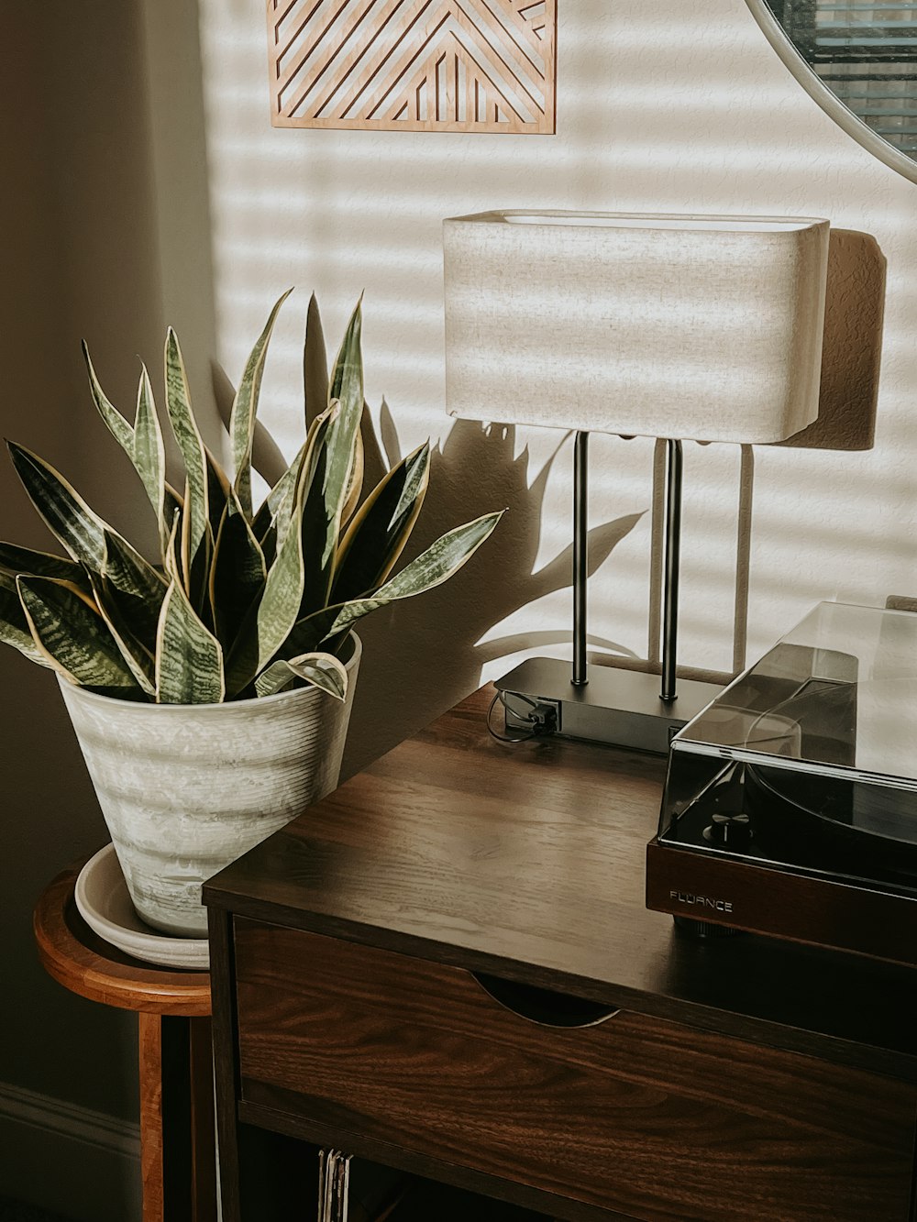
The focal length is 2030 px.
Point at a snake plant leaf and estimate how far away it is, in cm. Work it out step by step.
Position in the image: (281, 575)
Opposite edges: (237, 694), (336, 403)
Span in the image = sqrt((336 - 237)^2 + (694 - 403)^2) = 307 px
Physical span ≈ 23.3 cm
Depth = focal length * physical span / span in the image = 2030 * 23.3 / 307 = 154.1 cm
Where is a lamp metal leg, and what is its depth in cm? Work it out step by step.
Position in the image: (671, 567)
Opposite edges: (669, 701), (674, 440)
Span in the image = sqrt((674 - 669)^2 + (701 - 440)^2) = 261 px
Physical span ≈ 20.1 cm
Depth = focal length * physical span / span in the image = 2030 * 20.1 / 261 = 156.3 cm
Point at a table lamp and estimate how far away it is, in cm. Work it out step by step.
Position in the image: (630, 377)
Opposite edges: (597, 740), (648, 215)
Span in the image = sqrt((648 - 597)^2 + (740 - 215)^2) = 527 px
Physical span ≈ 37.6 cm
Depth = focal length * physical span / span in the image = 2030 * 37.6 / 527 = 144.8 cm
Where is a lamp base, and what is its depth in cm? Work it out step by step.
Position in the image: (604, 704)
Opposite edges: (494, 685), (700, 711)
Span in the image = sqrt((700 - 494)^2 + (711 - 685)^2) = 208 px
Physical span ≈ 16.4 cm
Depth = focal length * physical span / span in the image = 2030 * 16.4 / 208 = 160.1 cm
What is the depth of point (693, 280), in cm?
141.4
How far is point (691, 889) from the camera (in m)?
1.298
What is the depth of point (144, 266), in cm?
184.7
